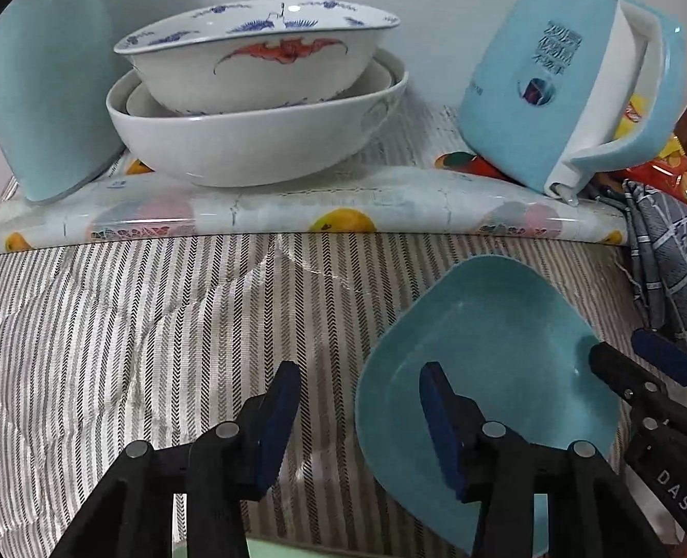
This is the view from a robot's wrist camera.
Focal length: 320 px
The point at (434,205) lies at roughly 17.9 cm from the camera.
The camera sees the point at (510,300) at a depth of 16.2 cm.
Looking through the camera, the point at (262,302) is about 16.0 cm away.
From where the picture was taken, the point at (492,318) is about 16.0 cm away.
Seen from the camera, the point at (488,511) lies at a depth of 4.7 cm.
